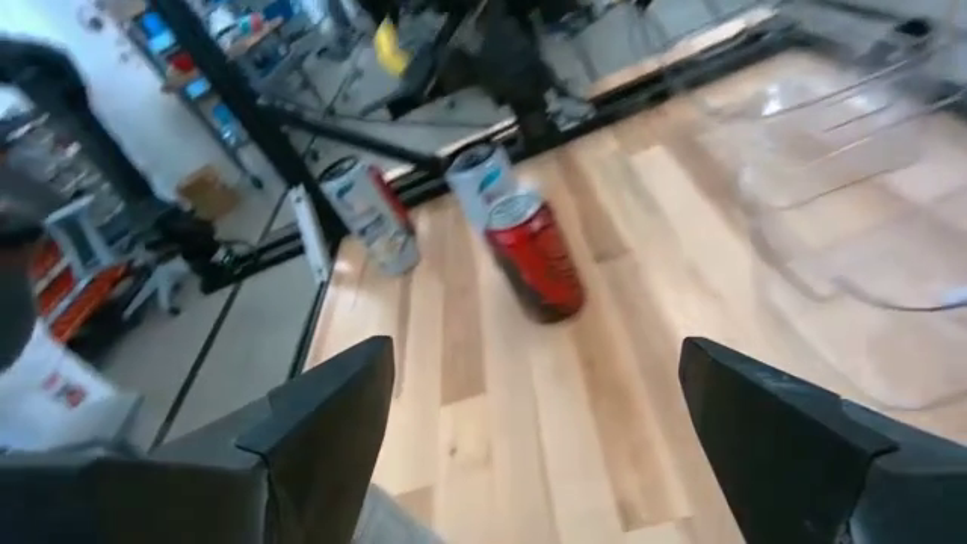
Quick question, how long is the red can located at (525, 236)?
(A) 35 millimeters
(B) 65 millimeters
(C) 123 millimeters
C
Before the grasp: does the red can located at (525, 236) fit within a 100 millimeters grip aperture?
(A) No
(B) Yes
B
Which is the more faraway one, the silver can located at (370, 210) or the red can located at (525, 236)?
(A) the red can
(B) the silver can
B
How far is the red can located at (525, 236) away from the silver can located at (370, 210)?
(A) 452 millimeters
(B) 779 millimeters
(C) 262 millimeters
C
